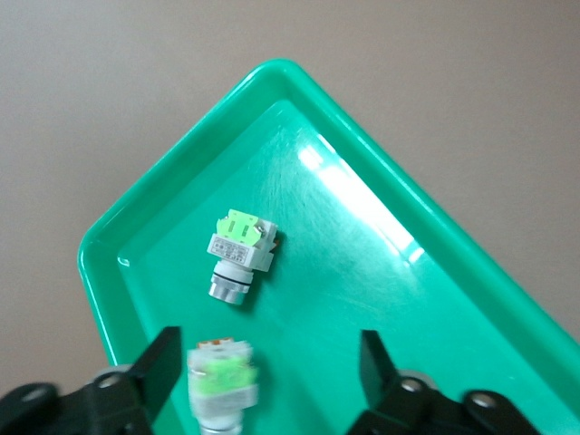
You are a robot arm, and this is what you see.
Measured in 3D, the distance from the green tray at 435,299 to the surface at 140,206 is 0.247 m.
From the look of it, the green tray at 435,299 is 0.209 m from the camera.
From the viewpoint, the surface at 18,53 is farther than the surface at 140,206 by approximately 0.178 m.
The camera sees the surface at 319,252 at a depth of 0.245 m.
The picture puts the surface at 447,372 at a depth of 0.197 m.
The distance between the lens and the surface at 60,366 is 0.315 m.
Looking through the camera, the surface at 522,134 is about 0.211 m away.
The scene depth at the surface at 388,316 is 0.217 m.
